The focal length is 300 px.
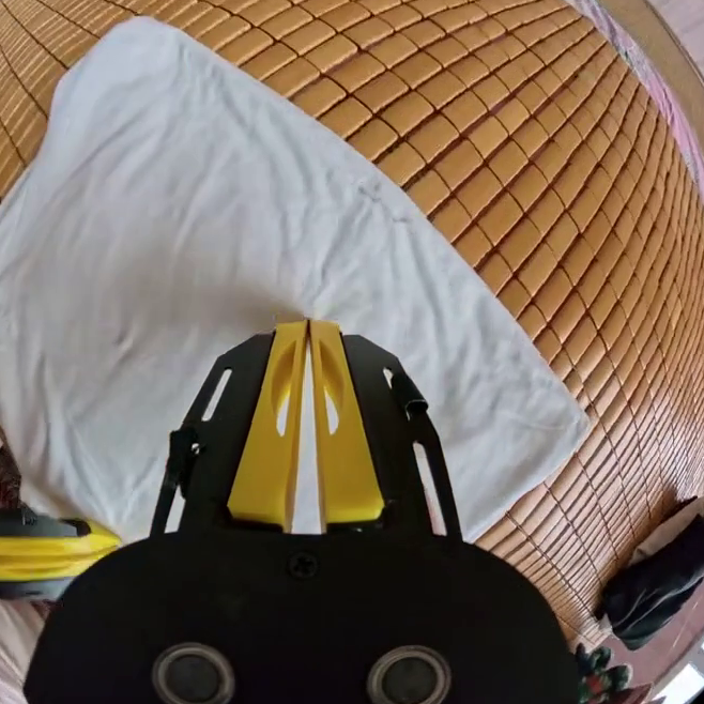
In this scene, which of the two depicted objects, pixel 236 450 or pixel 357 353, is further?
pixel 357 353

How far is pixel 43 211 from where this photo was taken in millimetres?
115

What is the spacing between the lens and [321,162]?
0.512ft

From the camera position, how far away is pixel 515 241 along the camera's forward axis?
0.629 feet

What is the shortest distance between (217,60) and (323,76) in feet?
0.25

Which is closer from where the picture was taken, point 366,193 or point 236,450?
point 236,450

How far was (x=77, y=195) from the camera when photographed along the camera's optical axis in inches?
4.74

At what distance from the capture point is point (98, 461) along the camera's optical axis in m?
0.15

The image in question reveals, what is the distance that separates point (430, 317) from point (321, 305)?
0.07 metres

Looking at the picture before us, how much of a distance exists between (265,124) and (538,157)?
0.21 m

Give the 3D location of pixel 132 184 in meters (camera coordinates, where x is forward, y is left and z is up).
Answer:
(0.130, 0.130, 0.101)

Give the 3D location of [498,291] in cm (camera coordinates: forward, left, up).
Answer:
(19.1, -9.9, 3.8)

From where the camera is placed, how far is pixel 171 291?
14.9 centimetres

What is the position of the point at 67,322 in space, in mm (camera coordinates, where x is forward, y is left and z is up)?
(136, 181, 15)

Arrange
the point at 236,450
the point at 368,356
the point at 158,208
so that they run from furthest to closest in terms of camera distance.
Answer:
the point at 158,208
the point at 368,356
the point at 236,450

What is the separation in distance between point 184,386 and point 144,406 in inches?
1.24

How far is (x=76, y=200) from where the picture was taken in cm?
12.1

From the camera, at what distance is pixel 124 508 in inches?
6.31

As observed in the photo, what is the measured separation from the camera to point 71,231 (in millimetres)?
125

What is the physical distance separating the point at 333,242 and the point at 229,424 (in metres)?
0.12

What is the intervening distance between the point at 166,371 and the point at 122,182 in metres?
0.12

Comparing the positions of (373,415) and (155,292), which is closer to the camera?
(373,415)

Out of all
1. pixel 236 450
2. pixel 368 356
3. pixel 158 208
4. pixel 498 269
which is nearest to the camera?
pixel 236 450
